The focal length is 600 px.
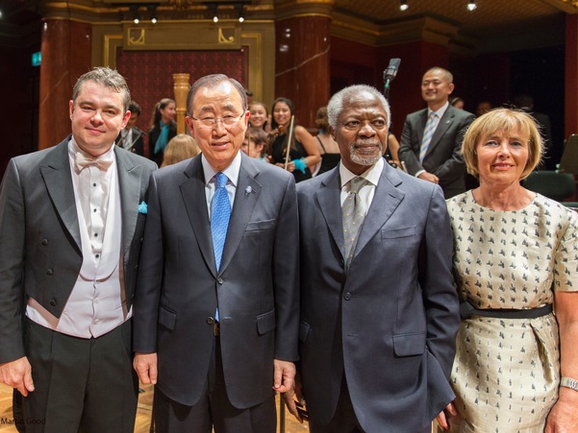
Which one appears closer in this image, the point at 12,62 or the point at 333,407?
the point at 333,407

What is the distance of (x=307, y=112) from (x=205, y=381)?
576cm

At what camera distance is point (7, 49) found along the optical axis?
9575 mm

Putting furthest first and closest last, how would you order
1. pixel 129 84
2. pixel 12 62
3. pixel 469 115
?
pixel 12 62
pixel 129 84
pixel 469 115

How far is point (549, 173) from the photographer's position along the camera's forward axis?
462cm

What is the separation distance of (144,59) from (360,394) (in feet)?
22.4

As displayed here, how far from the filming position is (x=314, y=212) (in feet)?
5.75

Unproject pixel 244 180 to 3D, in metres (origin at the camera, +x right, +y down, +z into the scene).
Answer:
(-0.13, -0.10, 1.74)

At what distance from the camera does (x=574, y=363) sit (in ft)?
5.71

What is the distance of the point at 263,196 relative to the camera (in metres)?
1.73

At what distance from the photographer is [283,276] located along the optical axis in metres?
1.71

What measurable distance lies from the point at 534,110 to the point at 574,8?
2.71 meters

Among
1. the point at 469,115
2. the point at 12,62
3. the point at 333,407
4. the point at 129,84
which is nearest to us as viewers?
the point at 333,407

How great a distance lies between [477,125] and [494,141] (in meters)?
0.08

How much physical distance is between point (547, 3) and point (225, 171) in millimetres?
7643

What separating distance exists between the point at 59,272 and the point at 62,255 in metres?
0.05

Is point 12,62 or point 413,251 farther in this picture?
point 12,62

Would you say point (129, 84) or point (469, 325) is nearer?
point (469, 325)

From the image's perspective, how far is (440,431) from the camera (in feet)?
6.27

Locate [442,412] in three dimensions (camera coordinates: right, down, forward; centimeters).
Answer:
(47, 59, 181)

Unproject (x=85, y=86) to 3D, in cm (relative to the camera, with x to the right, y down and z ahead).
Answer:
(-60, -39, 178)

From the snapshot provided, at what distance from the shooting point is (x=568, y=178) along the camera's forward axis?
4.63m

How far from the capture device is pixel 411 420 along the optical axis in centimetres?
164
